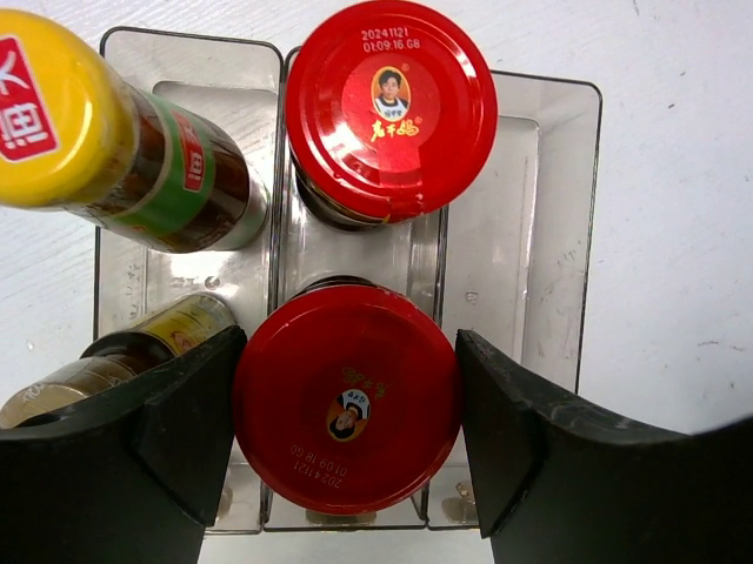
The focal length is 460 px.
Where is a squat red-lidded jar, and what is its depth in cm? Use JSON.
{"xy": [391, 99], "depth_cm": 13.7}
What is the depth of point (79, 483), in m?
0.061
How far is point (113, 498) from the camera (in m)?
0.069
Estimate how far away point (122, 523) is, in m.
0.073
